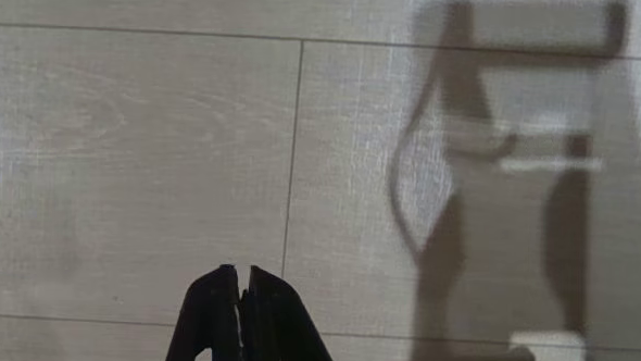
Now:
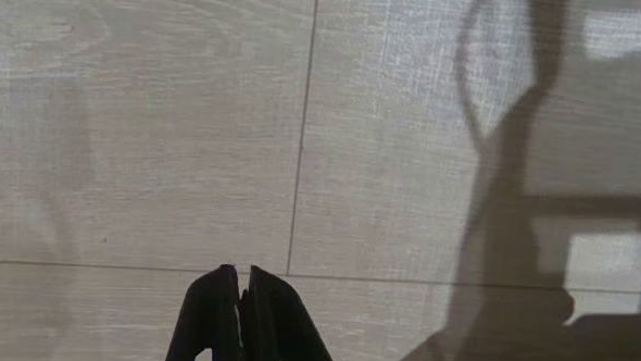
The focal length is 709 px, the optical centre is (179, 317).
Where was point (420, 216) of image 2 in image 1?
[393, 278]
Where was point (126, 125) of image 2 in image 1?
[137, 198]
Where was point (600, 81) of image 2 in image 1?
[539, 163]
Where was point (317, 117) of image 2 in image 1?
[300, 193]
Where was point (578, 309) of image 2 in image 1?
out of view
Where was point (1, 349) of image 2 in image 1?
out of view
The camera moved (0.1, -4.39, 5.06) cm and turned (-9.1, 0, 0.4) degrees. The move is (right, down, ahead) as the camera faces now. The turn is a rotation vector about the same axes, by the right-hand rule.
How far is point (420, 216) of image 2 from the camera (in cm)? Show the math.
In image 1: (393, 278)
Lens distortion: small
With the camera's turn undone = (393, 278) rotated by (9.1, 0, -0.4) degrees = (397, 162)
Parallax in y = 162 - 216 = -54 px
Pixels from centre = 162 - 317 = -155 px
Depth = (focal length * move down - pixels from centre * move ahead) / parallax = (709 * (-4.39) - (-155) * 5.06) / (-54) = (-3112.51 - (-784.3)) / (-54) = -2328.21 / (-54) = 43.1 cm
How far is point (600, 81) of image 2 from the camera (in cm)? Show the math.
In image 1: (539, 163)
Lens distortion: small
With the camera's turn undone = (539, 163) rotated by (9.1, 0, -0.4) degrees = (555, 37)
Parallax in x = 555 - 600 = -45 px
Pixels from centre = 555 - 179 = 376 px
Depth = (focal length * move right - pixels from centre * move ahead) / parallax = (709 * 0.1 - 376 * 5.06) / (-45) = (70.9 - 1902.56) / (-45) = -1831.66 / (-45) = 40.7 cm
